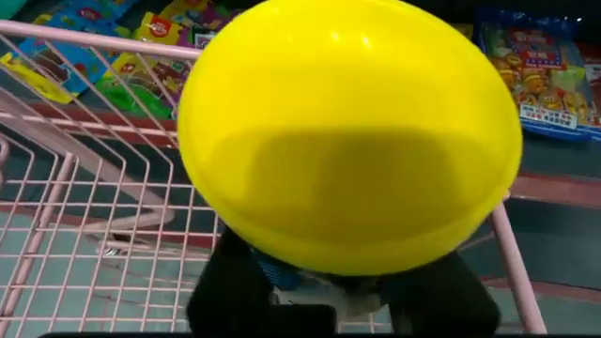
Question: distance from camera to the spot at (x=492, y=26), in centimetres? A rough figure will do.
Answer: 47 centimetres

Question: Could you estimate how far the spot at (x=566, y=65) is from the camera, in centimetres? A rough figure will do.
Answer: 45 centimetres

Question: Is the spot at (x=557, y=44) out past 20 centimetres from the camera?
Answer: yes

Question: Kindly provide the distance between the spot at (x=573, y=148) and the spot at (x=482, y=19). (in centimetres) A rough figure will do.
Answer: 24 centimetres

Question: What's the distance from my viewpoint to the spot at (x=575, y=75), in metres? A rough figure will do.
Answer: 0.44 metres

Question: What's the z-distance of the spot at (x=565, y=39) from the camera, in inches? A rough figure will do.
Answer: 19 inches

